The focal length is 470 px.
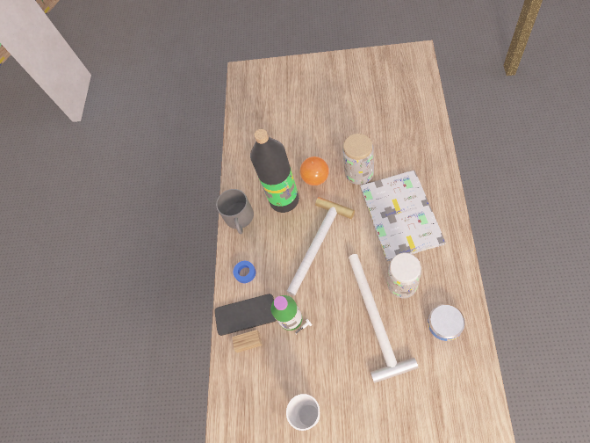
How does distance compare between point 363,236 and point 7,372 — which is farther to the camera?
point 7,372

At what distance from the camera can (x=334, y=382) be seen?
3.691 ft

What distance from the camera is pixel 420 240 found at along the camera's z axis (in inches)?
48.66

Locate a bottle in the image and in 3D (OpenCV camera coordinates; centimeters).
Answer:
[286, 312], at (-1.9, 21.1, 109.7)

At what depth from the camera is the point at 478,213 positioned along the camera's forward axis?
6.836ft

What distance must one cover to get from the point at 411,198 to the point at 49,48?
83.08 inches

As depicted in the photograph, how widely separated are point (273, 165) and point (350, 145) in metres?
0.236

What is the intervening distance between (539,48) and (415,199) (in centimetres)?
173.7

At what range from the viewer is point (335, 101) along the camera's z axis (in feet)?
4.923

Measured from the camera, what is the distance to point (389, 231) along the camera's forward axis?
126.1 centimetres

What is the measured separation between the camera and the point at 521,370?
177.1 cm

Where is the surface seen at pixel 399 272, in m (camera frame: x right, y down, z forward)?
(0.245, 0.118, 1.085)

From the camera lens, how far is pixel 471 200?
2.115m

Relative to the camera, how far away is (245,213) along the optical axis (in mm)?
1301

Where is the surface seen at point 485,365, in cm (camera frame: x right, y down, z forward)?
(45.1, 34.0, 108.6)

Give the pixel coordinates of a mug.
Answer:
[233, 206]

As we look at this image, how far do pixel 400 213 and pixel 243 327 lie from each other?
517 millimetres

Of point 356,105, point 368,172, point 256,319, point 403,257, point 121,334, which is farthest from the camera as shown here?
point 121,334

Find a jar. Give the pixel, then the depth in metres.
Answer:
(404, 275), 1.080 metres

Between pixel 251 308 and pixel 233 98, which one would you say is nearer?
pixel 251 308
